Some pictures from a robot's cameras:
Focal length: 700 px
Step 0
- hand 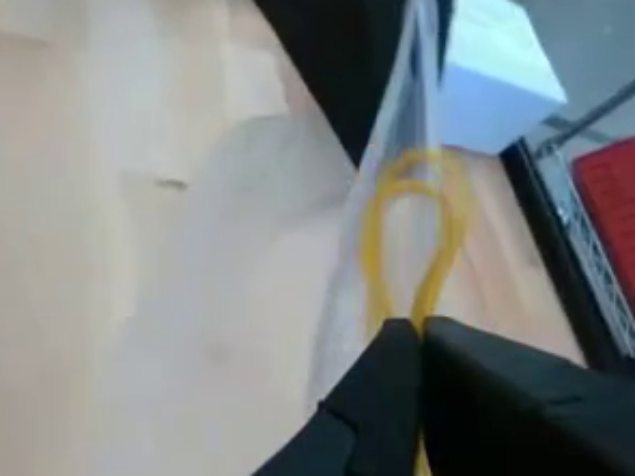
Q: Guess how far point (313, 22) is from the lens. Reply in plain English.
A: Roughly 14.5 centimeters.
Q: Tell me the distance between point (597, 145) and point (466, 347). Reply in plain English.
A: That's roughly 150.7 centimeters.
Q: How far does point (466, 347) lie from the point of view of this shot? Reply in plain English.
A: Roughly 9.0 centimeters.
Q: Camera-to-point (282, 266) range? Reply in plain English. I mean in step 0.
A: About 38.4 centimeters.
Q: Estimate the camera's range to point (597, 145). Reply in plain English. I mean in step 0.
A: Its depth is about 146.4 centimeters.
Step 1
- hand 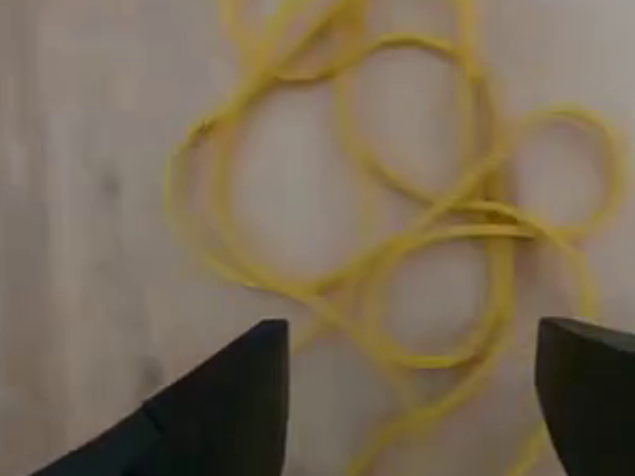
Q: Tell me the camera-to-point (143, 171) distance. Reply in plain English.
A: 13.1 centimeters or so.
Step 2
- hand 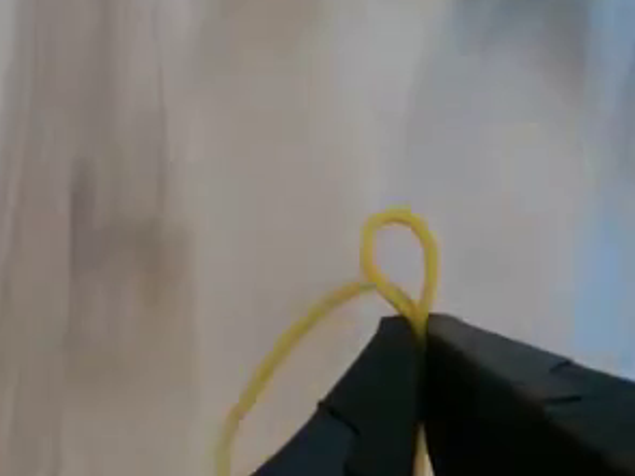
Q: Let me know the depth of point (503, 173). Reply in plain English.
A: Looks like 35.8 centimeters.
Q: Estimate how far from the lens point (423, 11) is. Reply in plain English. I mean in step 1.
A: Around 14.0 centimeters.
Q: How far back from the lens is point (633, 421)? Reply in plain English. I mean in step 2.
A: It's roughly 6.0 centimeters from the lens.
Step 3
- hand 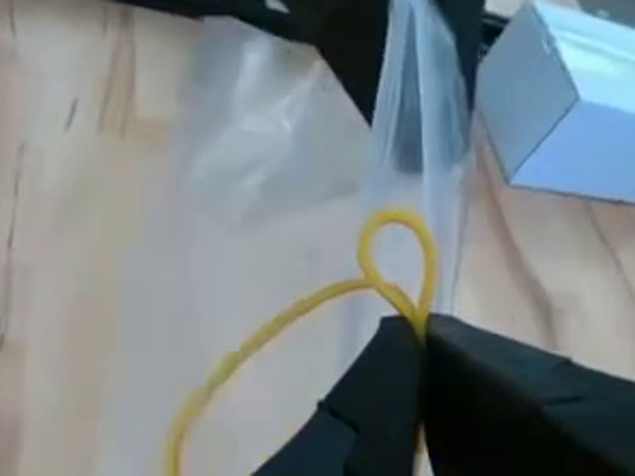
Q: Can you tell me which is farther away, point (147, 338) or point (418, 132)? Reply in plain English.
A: Point (147, 338).
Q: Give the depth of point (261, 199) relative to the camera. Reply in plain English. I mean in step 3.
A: About 36.7 centimeters.
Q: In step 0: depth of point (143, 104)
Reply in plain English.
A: It's about 38.0 centimeters away.
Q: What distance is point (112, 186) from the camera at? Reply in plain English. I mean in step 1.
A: Roughly 13.0 centimeters from the viewpoint.
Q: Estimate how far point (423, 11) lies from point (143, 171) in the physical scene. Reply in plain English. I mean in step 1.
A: It comes to 6.4 centimeters.
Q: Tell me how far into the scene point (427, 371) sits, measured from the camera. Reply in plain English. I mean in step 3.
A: 9.1 centimeters, roughly.
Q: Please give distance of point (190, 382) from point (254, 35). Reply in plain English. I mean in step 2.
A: Straight line: 19.0 centimeters.
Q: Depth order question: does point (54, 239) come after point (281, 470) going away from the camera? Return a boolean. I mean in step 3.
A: True
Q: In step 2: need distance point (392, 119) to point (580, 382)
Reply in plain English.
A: ~29.0 centimeters
